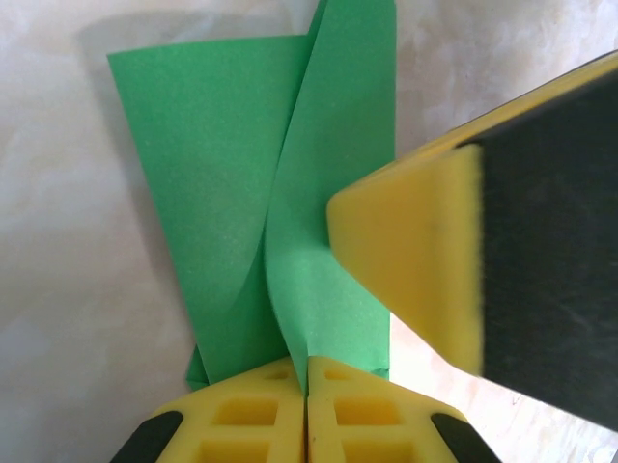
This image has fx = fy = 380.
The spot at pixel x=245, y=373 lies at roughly 8cm from the camera.
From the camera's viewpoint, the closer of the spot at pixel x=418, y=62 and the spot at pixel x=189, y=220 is the spot at pixel x=189, y=220.
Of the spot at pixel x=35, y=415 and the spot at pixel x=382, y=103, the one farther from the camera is the spot at pixel x=382, y=103.
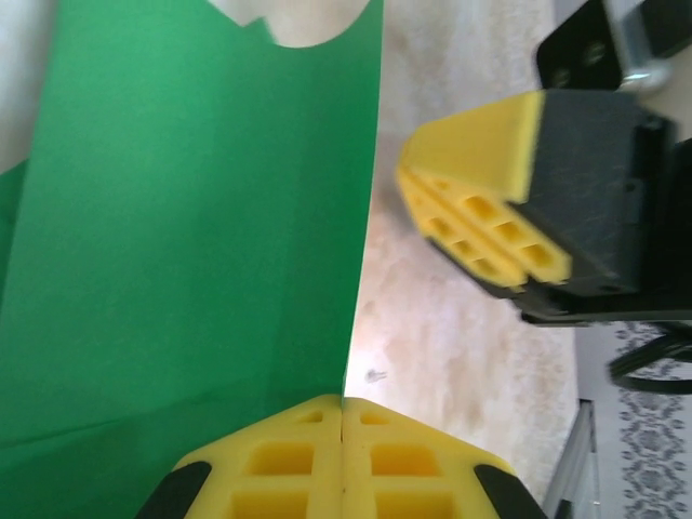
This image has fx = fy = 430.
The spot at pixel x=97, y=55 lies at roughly 9cm from the camera.
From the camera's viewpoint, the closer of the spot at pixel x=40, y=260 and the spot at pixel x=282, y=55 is the spot at pixel x=40, y=260.
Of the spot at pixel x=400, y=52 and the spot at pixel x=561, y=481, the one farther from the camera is the spot at pixel x=561, y=481.
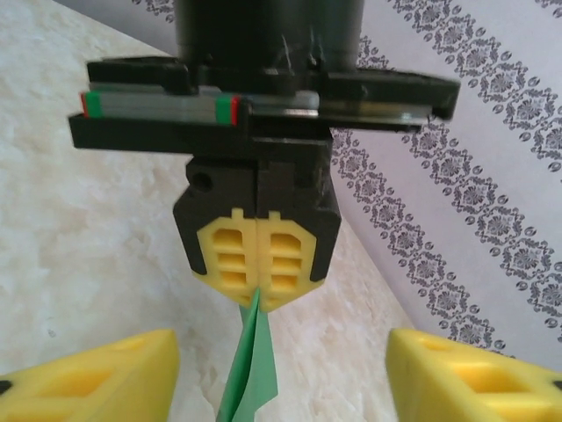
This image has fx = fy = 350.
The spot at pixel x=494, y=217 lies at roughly 53cm from the camera.
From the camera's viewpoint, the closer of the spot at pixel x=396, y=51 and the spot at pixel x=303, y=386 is the spot at pixel x=303, y=386.
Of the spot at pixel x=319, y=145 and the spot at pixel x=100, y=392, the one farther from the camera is the spot at pixel x=319, y=145.
